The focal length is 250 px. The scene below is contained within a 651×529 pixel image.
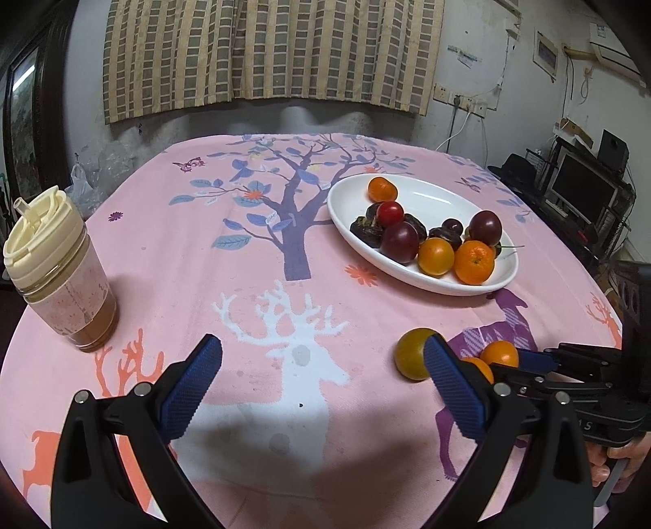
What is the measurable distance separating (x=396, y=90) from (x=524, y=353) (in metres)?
0.989

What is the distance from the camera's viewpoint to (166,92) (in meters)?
0.687

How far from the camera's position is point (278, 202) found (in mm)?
328

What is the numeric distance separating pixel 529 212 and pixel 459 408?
1.887 ft

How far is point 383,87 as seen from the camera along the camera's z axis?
0.731m

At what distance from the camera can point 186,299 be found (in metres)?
0.194

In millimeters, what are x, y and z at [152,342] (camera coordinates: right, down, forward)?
(-133, 58, 157)

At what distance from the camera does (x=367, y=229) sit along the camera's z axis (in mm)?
255

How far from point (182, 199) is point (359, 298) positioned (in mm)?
285

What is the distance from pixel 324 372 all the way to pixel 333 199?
196 mm

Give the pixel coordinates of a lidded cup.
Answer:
[56,268]

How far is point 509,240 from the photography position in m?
0.272

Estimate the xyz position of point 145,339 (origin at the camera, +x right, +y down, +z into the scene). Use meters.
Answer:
(-0.141, 0.057, 0.158)

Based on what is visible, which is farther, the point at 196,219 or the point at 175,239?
the point at 196,219

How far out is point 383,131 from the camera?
1001mm

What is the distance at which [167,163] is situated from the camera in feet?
1.346

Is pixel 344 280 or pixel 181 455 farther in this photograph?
pixel 344 280

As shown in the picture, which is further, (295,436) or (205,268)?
(205,268)
